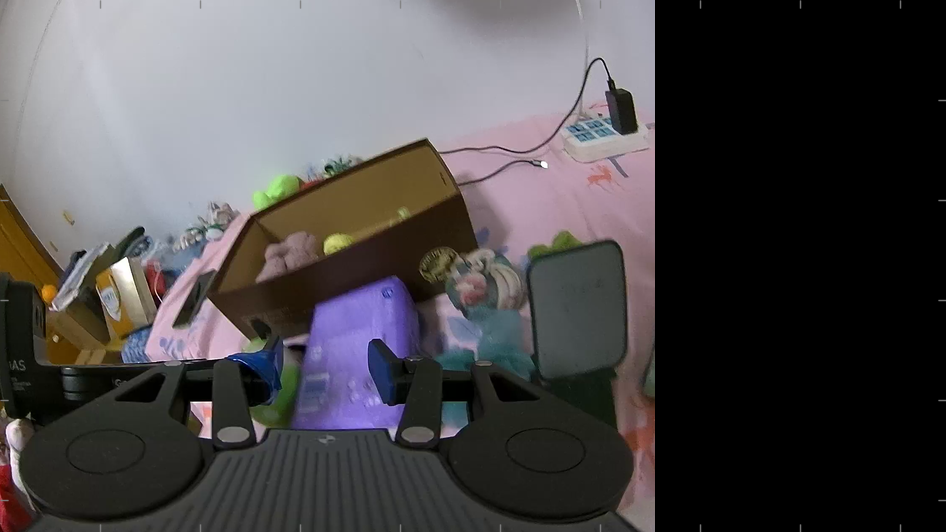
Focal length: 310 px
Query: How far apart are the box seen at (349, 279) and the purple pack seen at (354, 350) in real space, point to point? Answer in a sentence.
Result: A string stretched from the box seen at (349, 279) to the purple pack seen at (354, 350) would measure 81 mm.
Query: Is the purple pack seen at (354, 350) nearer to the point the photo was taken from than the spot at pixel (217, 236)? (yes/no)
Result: yes
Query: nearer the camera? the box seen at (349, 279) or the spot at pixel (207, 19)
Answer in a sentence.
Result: Between the box seen at (349, 279) and the spot at pixel (207, 19), the lens is nearest to the box seen at (349, 279).
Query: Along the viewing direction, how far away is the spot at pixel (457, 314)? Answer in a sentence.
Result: Along the camera's viewing axis, the spot at pixel (457, 314) is 298 mm out.
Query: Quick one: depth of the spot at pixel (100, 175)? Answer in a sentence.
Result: The spot at pixel (100, 175) lies at roughly 972 mm from the camera.
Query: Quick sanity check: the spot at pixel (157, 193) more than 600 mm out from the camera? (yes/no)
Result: yes
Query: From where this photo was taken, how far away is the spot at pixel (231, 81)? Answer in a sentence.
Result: From where the picture was taken, the spot at pixel (231, 81) is about 638 mm away.
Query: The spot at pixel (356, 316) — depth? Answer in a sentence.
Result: From where the picture was taken, the spot at pixel (356, 316) is about 283 mm away.
